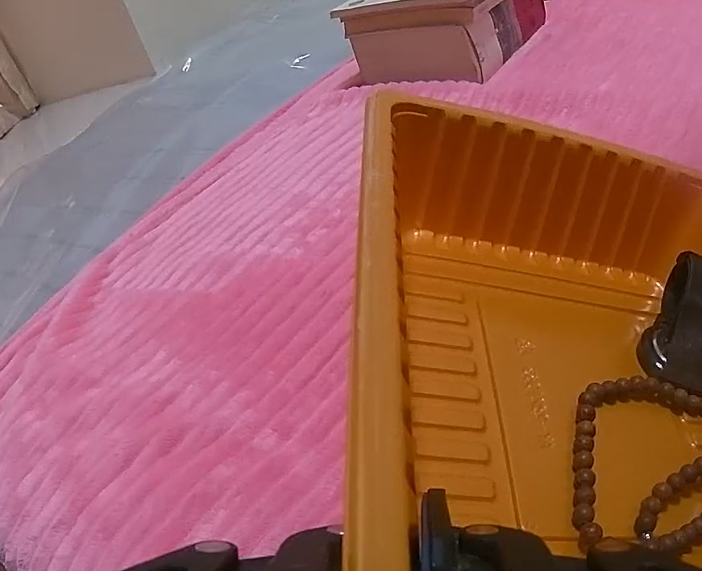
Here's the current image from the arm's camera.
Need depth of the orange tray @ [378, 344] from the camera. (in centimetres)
That's 14.5cm.
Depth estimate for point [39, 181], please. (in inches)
It's about 33.7in away.
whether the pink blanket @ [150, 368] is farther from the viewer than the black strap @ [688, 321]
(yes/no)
Yes
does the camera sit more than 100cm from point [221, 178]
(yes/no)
No
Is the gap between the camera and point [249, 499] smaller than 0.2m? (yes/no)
No
